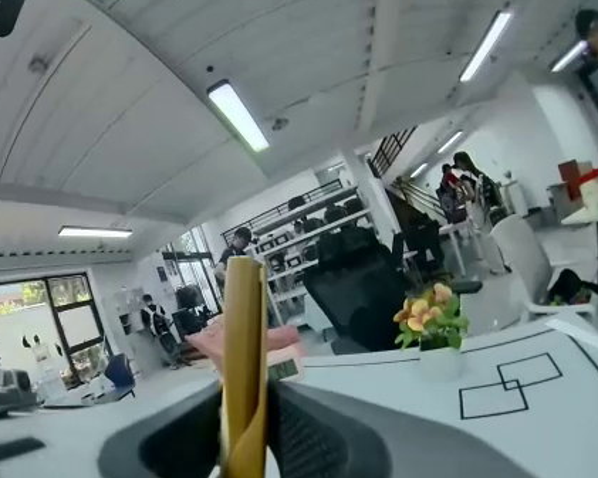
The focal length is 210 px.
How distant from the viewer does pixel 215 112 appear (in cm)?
195.1

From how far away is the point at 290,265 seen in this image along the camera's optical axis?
10.959 ft

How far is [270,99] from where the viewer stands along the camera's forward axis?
230.3cm

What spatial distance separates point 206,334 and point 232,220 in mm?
3340

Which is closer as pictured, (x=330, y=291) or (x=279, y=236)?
(x=330, y=291)

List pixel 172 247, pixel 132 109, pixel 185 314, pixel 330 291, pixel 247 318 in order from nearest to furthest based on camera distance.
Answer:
pixel 247 318, pixel 330 291, pixel 132 109, pixel 185 314, pixel 172 247

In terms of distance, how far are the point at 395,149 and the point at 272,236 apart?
12.995 feet

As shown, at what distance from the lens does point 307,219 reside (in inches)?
144.86

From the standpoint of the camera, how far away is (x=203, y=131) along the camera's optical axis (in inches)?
86.33

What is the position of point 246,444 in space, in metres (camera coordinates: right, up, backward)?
(-0.019, -0.087, -0.064)

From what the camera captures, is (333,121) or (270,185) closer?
(333,121)

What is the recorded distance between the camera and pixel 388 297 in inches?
40.76

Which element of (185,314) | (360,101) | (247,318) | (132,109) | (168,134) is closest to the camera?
(247,318)

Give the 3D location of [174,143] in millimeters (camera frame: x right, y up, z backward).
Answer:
(-1338, 1128, -2113)

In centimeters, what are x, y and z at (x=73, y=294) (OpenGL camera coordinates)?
(-415.6, -86.1, -255.0)

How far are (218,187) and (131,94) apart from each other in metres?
2.249

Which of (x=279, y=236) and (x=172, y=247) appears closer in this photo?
(x=279, y=236)

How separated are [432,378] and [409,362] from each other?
0.086m

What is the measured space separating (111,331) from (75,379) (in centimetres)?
113.0

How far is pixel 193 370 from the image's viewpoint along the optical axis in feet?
8.697

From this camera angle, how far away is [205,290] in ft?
13.503

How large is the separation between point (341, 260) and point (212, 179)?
9.261 feet

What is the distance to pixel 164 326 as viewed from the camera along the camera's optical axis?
10.669 ft
